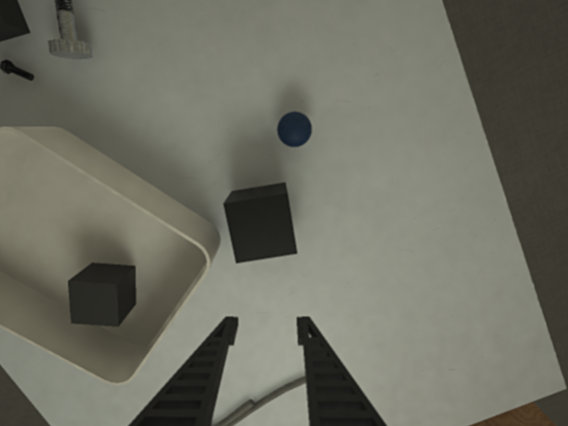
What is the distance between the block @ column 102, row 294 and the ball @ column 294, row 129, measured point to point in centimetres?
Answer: 21.0
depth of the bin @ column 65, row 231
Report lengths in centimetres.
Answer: 29.6
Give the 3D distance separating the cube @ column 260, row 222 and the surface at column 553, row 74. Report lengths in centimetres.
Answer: 127.2
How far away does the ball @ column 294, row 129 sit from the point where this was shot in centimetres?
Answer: 25.3
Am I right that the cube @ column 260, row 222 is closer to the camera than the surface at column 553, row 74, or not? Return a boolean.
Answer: true
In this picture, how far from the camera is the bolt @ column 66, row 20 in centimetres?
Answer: 23.7
